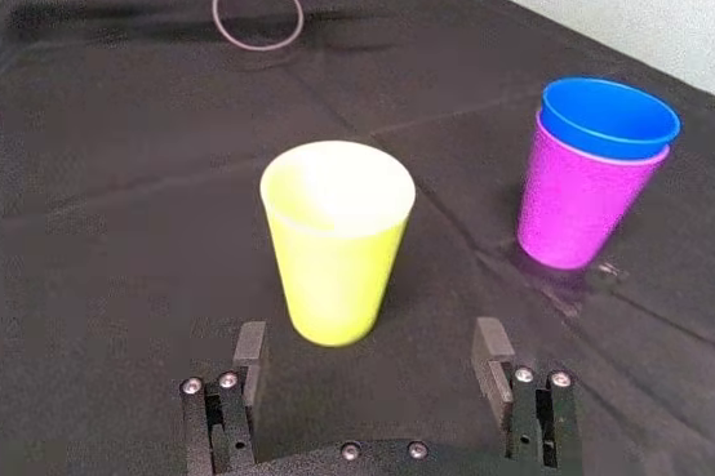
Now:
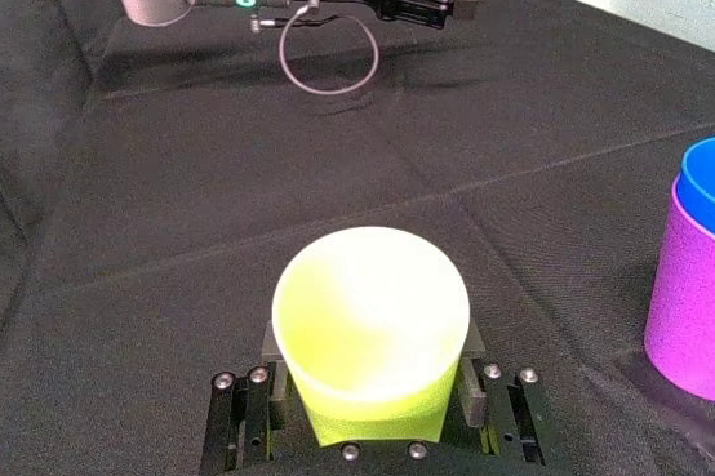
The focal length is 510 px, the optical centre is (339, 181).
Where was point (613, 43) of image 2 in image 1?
[498, 18]
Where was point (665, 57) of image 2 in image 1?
[537, 32]
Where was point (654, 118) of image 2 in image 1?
[528, 79]
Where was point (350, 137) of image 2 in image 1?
[279, 89]
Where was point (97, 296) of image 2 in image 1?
[62, 220]
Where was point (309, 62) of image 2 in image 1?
[233, 23]
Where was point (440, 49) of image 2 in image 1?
[353, 17]
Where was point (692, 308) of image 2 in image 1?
[548, 199]
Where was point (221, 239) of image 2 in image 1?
[173, 172]
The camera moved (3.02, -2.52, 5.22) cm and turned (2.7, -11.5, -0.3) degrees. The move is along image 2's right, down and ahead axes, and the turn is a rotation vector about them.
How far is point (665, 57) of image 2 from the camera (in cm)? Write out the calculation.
Match in image 1: (537, 32)
Lens distortion: small
Corrected for the turn = (537, 32) rotated by (-2.7, 11.5, 0.3) degrees = (664, 45)
Shift in y = 45 - 57 = -12 px
Pixels from centre = 45 - 181 = -136 px
Depth = (focal length * move down - pixels from centre * move ahead) / shift = (510 * (-2.52) - (-136) * 5.22) / (-12) = (-1285.2 - (-709.92)) / (-12) = -575.28 / (-12) = 47.9 cm
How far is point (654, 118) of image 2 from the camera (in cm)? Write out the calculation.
Match in image 1: (528, 79)
Lens distortion: small
Corrected for the turn = (528, 79) rotated by (-2.7, 11.5, 0.3) degrees = (654, 96)
Shift in y = 96 - 118 = -22 px
Pixels from centre = 96 - 181 = -85 px
Depth = (focal length * move down - pixels from centre * move ahead) / shift = (510 * (-2.52) - (-85) * 5.22) / (-22) = (-1285.2 - (-443.7)) / (-22) = -841.5 / (-22) = 38.2 cm
